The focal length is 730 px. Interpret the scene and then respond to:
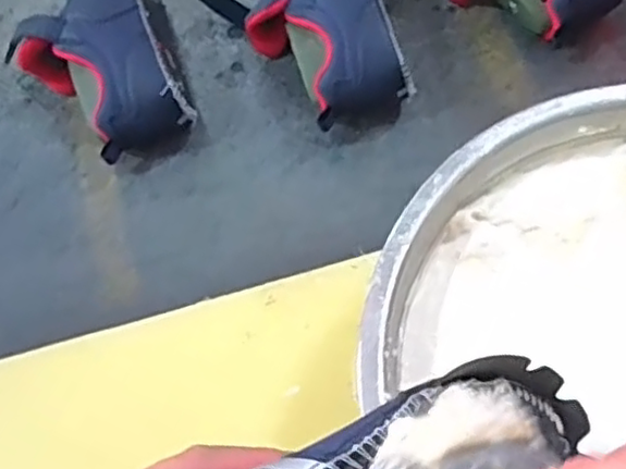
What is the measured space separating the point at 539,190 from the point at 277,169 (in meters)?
0.227

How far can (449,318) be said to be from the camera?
406mm

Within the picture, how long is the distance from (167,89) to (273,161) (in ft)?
0.326

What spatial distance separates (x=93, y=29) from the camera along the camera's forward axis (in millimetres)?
583

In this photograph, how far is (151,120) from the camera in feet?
1.866

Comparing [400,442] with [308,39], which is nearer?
[400,442]

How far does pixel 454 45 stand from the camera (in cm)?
62.9

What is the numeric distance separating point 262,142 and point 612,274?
0.992 feet

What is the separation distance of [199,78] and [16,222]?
19.4 centimetres

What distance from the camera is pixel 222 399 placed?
18.63 inches

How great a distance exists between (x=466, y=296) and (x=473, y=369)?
0.141m

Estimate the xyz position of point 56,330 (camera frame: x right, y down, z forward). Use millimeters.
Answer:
(-186, 70, 532)

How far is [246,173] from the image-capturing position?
58.7 cm

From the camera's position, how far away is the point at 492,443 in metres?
0.233

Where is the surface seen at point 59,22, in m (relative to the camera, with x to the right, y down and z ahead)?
(-0.204, -0.171, 0.593)

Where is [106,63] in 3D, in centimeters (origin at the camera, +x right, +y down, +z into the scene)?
(-16.0, -13.2, 56.8)

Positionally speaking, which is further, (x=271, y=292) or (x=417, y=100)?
(x=417, y=100)

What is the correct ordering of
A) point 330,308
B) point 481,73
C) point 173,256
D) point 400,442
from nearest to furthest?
point 400,442
point 330,308
point 173,256
point 481,73

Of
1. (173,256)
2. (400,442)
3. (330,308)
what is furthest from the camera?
(173,256)

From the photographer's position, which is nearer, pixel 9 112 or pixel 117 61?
pixel 117 61

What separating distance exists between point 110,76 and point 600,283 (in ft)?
1.267

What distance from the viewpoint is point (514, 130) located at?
41.9 centimetres

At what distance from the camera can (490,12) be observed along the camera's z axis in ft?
2.121
